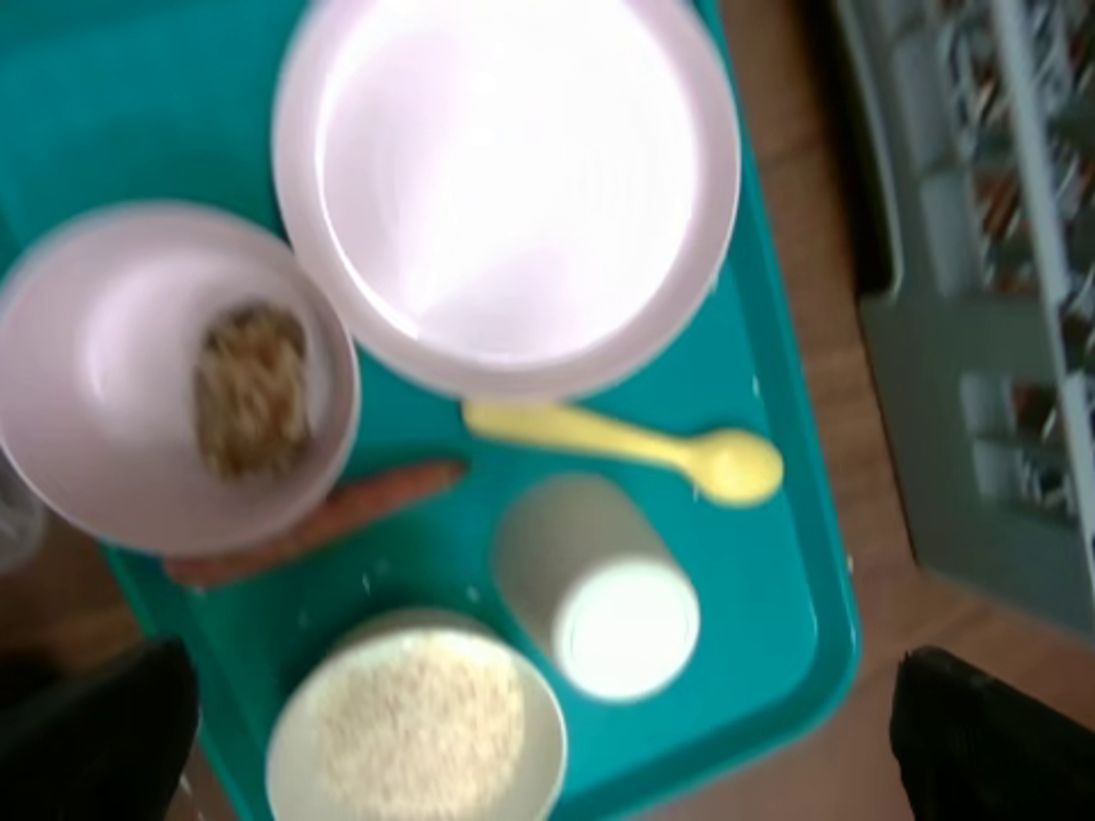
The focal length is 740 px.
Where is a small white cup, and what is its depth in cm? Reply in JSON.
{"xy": [598, 594], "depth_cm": 26.3}
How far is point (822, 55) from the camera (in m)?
0.33
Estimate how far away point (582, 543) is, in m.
0.28
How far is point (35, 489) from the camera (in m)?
0.25
